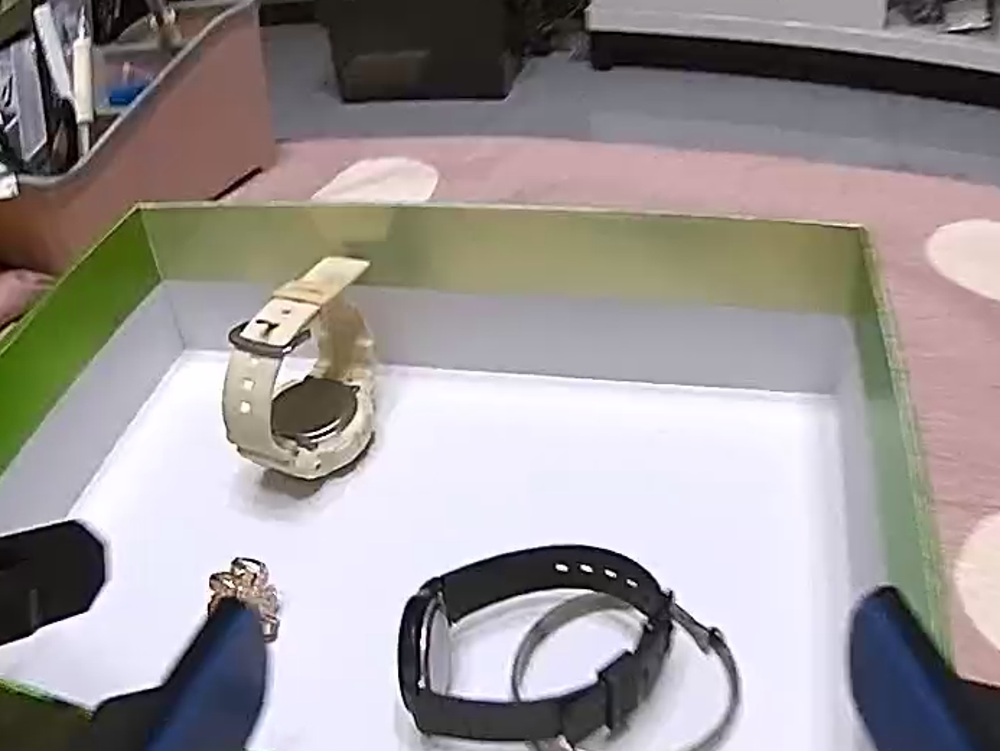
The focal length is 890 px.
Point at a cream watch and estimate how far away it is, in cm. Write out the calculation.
Pixel: (306, 431)
Opposite edges: (298, 278), (298, 478)
Span in the image = 478 − 278 = 200 px
True span ≈ 6.6 cm
Depth = focal length × true span ÷ span in the image = 890 × 6.6 ÷ 200 = 29.4 cm
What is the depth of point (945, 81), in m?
1.646
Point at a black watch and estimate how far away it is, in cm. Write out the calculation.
Pixel: (547, 568)
Opposite edges: (398, 644), (668, 644)
Span in the image = 668 − 398 = 270 px
True span ≈ 6.7 cm
Depth = focal length × true span ÷ span in the image = 890 × 6.7 ÷ 270 = 22.1 cm
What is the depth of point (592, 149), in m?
0.491
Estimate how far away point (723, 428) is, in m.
0.311
